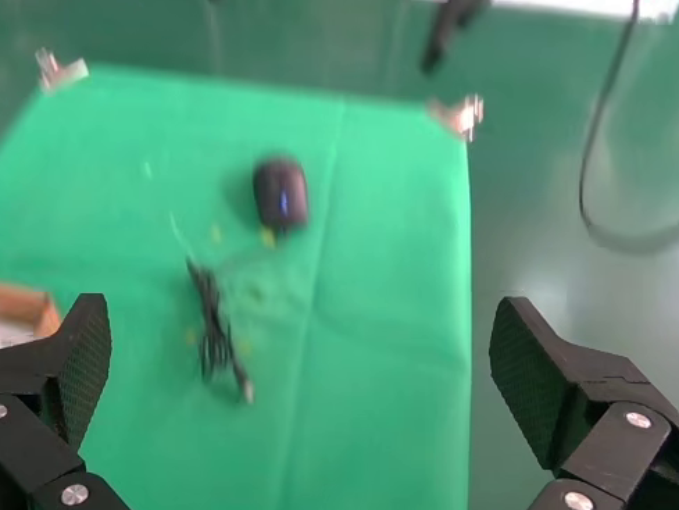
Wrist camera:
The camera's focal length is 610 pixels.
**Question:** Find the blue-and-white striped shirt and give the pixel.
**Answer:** Not in this picture

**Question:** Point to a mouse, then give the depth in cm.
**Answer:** 282,191, 61.6 cm

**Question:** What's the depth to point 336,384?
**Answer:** 53.0 cm

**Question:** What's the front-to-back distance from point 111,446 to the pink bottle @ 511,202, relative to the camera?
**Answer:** Not in this picture

